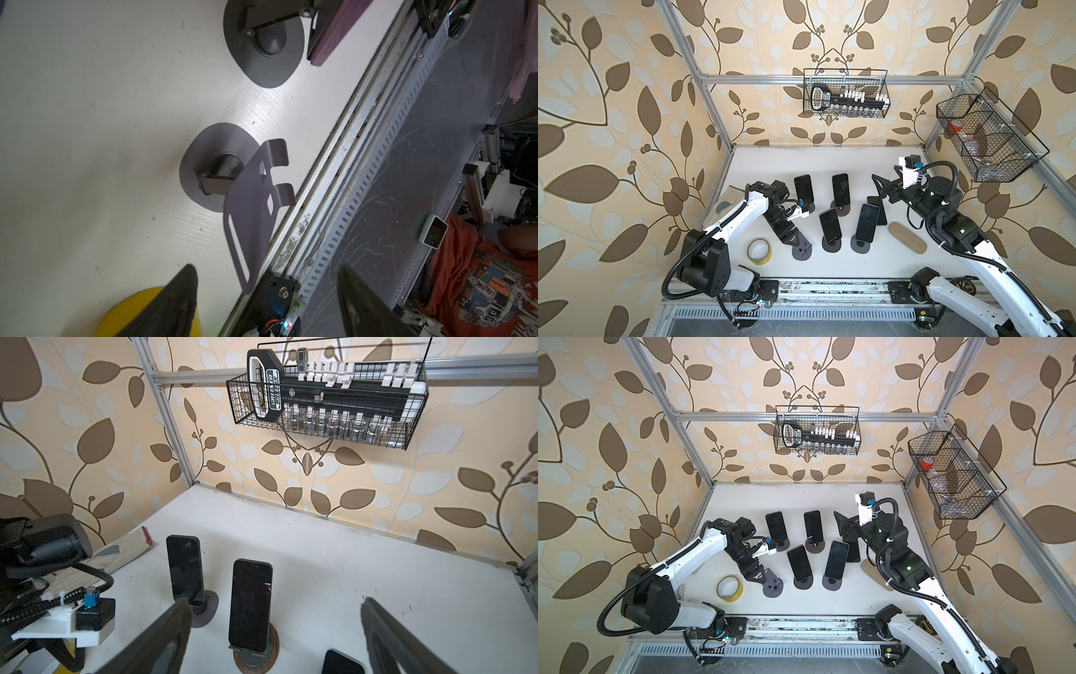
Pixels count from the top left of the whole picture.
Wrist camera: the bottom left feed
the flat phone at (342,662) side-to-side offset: right by 12.6 cm
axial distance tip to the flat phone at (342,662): 12.3 cm
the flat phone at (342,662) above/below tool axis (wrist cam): down by 32.1 cm
